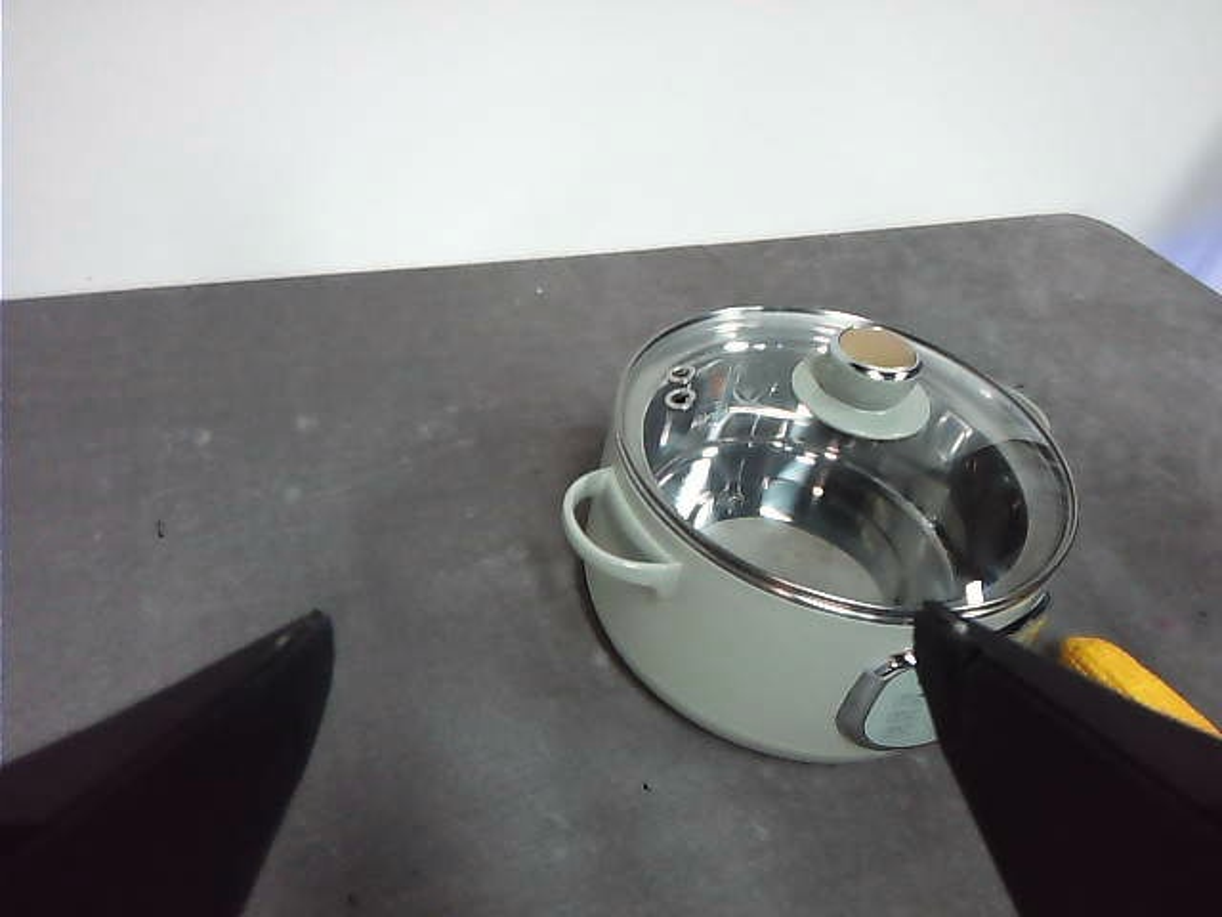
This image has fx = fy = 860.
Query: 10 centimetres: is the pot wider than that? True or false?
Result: true
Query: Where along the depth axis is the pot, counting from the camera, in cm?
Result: 39.2 centimetres
